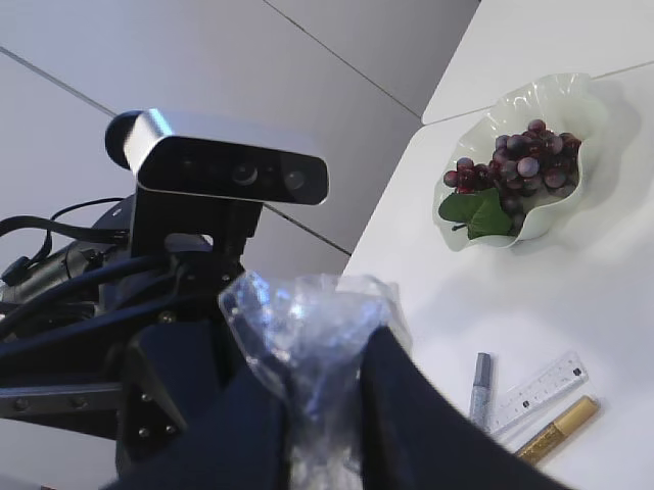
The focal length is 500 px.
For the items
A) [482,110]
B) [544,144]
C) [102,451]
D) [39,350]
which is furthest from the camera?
[102,451]

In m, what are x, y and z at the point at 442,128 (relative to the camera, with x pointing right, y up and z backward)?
(0.188, 0.162, -0.829)

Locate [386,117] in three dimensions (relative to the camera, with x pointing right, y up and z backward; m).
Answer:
(0.135, 0.253, -1.172)

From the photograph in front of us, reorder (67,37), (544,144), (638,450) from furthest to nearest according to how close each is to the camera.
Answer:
(67,37) > (544,144) > (638,450)

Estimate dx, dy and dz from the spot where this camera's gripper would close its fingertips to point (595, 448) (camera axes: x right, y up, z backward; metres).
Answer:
(0.194, -0.136, -0.245)

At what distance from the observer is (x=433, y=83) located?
3.909ft

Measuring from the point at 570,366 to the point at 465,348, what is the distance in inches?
5.00

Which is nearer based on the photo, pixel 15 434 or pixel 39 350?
pixel 39 350

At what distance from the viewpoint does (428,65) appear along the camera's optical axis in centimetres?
118.1

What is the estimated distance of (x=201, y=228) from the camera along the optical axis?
24.2 cm

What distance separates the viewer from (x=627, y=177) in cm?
46.4

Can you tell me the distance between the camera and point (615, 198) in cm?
46.4

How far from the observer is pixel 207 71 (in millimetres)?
1041

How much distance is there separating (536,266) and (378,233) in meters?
0.359

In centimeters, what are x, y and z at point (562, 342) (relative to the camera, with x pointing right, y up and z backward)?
(20.0, -10.0, -43.3)

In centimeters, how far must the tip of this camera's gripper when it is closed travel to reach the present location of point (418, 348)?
50.0

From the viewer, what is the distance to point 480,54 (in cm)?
85.0

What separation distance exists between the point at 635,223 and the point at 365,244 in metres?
0.471

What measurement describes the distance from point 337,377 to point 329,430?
0.010 m

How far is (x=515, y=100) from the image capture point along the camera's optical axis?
608 millimetres

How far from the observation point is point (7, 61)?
93.1 centimetres

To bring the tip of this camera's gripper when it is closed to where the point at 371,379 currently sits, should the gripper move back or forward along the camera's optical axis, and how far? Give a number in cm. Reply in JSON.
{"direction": "back", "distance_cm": 3.0}

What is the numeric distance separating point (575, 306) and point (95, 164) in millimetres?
894

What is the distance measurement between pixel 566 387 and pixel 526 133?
0.266 meters

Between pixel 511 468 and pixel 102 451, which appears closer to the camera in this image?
pixel 511 468

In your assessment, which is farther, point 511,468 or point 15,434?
point 15,434

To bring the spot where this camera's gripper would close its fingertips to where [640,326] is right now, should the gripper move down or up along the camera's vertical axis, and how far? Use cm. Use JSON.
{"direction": "down", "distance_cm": 5.1}
